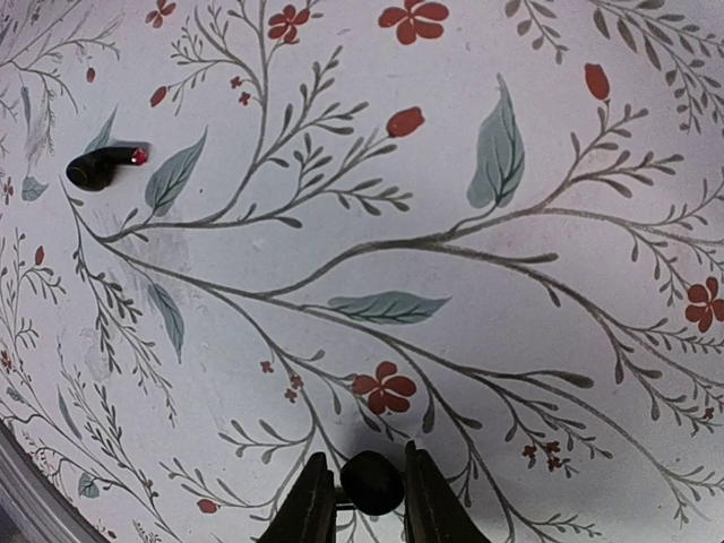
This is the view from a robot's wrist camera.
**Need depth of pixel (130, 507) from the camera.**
Pixel (130, 507) sits about 5.4 inches away.

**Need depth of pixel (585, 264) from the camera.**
Pixel (585, 264) sits about 3.1 inches away.

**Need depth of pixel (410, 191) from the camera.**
Pixel (410, 191) sits about 3.5 inches away.

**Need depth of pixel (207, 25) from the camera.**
Pixel (207, 25) sits about 3.9 inches away.

